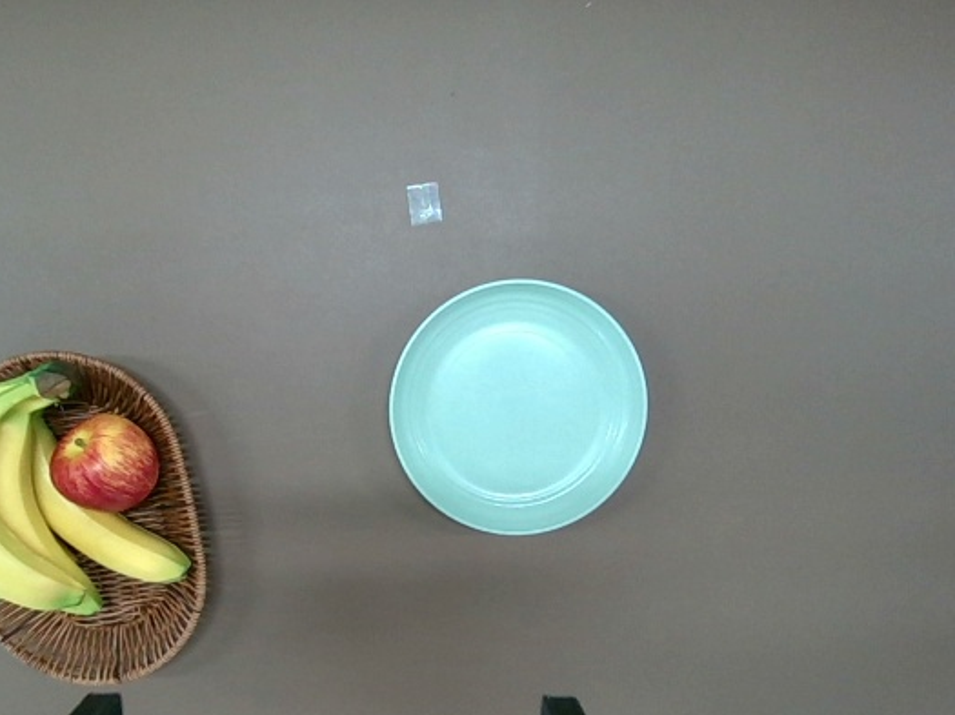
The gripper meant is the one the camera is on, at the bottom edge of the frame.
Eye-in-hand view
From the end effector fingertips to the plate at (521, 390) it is 42.7 cm.
